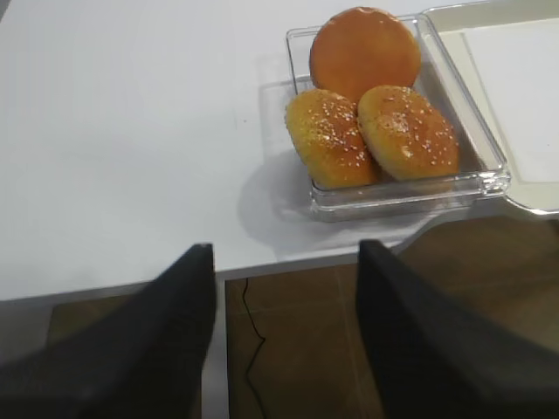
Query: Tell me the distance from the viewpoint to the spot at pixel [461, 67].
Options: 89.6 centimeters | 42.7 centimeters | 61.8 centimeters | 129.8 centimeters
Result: 42.7 centimeters
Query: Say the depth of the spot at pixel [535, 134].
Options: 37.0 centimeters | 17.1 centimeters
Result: 37.0 centimeters
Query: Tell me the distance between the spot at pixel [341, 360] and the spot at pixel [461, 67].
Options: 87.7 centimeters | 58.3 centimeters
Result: 87.7 centimeters
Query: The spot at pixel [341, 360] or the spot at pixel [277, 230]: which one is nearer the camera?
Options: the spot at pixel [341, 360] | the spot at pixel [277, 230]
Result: the spot at pixel [277, 230]
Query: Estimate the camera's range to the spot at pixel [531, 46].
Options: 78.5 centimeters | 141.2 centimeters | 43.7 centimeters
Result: 43.7 centimeters
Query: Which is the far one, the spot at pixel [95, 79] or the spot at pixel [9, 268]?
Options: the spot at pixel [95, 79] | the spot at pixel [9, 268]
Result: the spot at pixel [95, 79]
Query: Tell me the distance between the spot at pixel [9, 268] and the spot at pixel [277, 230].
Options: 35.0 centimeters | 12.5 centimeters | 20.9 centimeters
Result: 20.9 centimeters
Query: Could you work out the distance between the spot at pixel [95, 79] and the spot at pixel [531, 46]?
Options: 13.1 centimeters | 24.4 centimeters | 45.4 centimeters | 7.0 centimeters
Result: 45.4 centimeters
